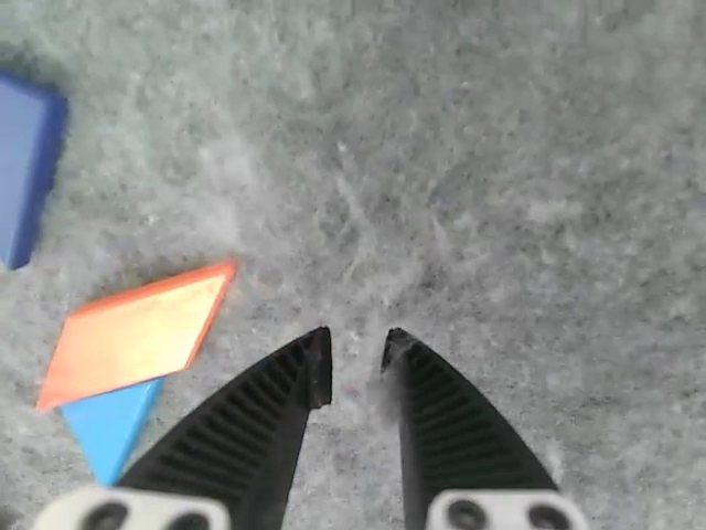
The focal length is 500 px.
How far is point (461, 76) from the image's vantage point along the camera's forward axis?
0.120 meters

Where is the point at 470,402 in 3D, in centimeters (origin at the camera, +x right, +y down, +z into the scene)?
(2.2, 2.8, 10.2)

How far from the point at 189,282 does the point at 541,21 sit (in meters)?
0.108

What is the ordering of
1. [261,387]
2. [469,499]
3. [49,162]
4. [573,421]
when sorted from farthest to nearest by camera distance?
[573,421], [49,162], [261,387], [469,499]

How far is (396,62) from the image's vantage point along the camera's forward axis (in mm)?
120

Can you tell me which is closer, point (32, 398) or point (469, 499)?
point (469, 499)

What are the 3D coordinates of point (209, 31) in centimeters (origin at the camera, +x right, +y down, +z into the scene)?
(-3.8, -5.6, 12.0)

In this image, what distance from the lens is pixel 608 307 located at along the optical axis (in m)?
0.136

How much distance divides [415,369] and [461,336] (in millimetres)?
31

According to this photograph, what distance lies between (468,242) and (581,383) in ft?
0.178

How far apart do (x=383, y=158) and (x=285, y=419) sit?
67mm

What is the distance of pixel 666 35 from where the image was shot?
11.5cm

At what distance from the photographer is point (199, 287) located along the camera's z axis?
0.433ft

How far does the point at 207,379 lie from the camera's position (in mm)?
150

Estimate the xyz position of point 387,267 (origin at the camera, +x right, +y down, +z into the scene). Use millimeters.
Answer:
(6, 1, 135)

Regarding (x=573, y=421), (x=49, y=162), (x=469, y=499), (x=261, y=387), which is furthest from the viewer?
(x=573, y=421)

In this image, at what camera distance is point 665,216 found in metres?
0.128

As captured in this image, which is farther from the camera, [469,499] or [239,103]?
[239,103]

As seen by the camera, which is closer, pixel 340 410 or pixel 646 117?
pixel 646 117

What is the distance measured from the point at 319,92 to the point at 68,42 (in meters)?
0.063

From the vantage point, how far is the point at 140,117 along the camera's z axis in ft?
0.416

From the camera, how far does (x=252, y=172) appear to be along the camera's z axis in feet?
0.425
